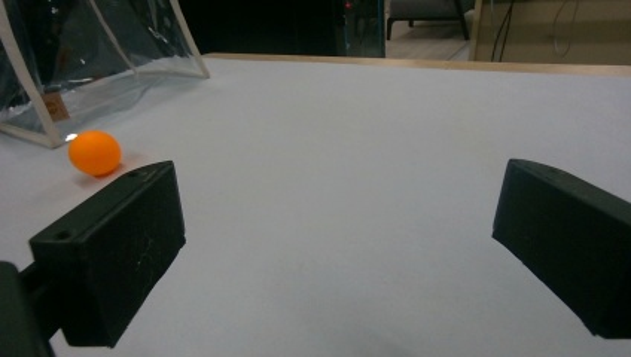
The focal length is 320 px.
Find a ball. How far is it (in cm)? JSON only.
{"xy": [94, 152], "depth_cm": 27.9}
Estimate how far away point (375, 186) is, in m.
0.227
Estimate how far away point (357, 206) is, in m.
0.213
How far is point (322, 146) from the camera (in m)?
0.282
